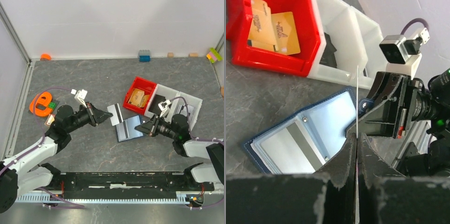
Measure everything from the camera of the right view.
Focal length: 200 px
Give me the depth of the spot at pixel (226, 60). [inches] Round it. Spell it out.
twelve inches

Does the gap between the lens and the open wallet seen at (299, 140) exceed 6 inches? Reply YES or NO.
YES

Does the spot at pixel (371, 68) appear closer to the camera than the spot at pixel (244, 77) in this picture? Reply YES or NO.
NO

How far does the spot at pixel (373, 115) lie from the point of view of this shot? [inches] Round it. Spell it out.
twelve inches

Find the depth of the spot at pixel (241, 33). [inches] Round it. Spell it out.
ten inches

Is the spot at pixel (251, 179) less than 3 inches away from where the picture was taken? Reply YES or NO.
YES

